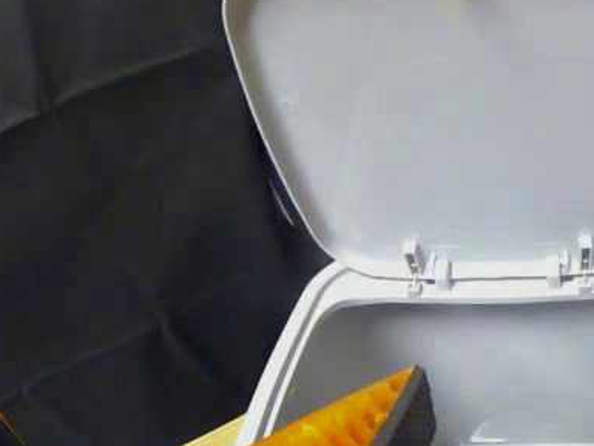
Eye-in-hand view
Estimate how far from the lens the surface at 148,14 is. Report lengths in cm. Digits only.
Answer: 59.6
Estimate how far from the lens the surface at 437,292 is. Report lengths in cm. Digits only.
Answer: 27.1
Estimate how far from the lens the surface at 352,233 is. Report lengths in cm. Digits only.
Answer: 27.7
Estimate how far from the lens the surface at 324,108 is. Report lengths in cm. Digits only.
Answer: 22.7
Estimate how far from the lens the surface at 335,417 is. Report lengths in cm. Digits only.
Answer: 13.5
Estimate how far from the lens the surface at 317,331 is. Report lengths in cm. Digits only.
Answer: 27.8
